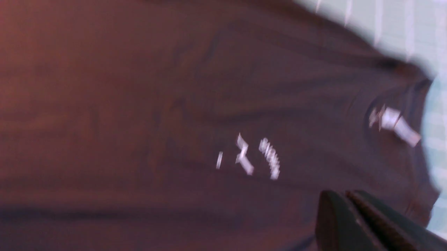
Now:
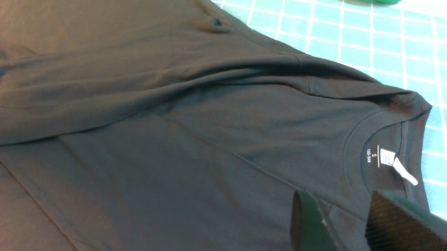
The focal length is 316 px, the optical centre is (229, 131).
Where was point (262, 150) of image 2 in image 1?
[270, 108]
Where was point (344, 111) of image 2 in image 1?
[352, 73]
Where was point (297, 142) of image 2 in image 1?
[304, 101]
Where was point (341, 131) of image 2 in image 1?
[347, 92]
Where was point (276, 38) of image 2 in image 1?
out of view
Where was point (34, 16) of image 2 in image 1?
out of view
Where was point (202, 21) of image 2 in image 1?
out of view
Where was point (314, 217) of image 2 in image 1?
on the gripper
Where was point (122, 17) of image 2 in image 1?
out of view
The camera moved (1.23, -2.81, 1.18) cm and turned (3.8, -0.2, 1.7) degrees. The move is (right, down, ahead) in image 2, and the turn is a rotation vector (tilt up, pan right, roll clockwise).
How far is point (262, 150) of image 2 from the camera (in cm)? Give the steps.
Match in image 1: (270, 108)
Lens distortion: small
With the camera's turn undone = (270, 108) rotated by (-3.8, 0.2, -1.7) degrees = (271, 128)
Disparity in y = 128 - 150 = -22 px
Pixels from centre = 128 - 131 = -3 px
Depth = (focal length × move down - pixels from centre × move ahead) / disparity = (316 × (-2.81) - (-3) × 1.18) / (-22) = (-887.96 - (-3.54)) / (-22) = -884.42 / (-22) = 40.2 cm
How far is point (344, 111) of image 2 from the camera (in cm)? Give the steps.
Match in image 1: (352, 73)
Lens distortion: small
With the camera's turn undone = (352, 73) rotated by (-3.8, 0.2, -1.7) degrees = (351, 91)
Disparity in y = 91 - 111 = -20 px
Pixels from centre = 91 - 131 = -40 px
Depth = (focal length × move down - pixels from centre × move ahead) / disparity = (316 × (-2.81) - (-40) × 1.18) / (-20) = (-887.96 - (-47.2)) / (-20) = -840.76 / (-20) = 42.0 cm
